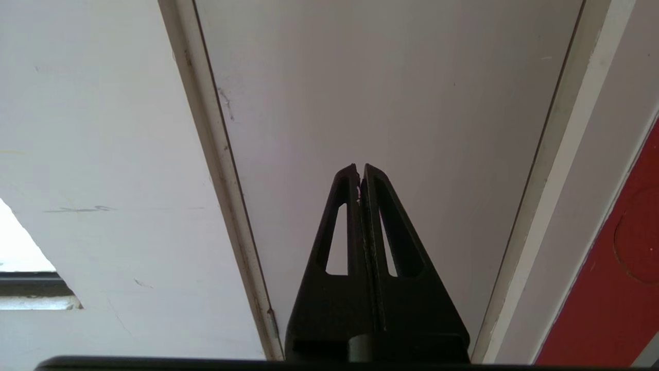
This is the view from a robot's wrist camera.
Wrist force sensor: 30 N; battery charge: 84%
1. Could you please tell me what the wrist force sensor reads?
30 N.
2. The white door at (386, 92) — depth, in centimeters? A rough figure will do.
51 centimeters
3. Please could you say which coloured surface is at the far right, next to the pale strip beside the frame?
A red surface.
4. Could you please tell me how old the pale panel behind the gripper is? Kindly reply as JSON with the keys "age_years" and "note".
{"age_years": null, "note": "The photo can't show how old the panel is."}
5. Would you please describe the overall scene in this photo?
A black gripper with two tapering fingers points up from the bottom of the view, with its tips nearly together. Behind it is a flat, pale panel that looks like a door in a frame, with scuffed, light-coloured surfaces on both sides. A red area runs along the right edge, and a bright opening shows at the far left.
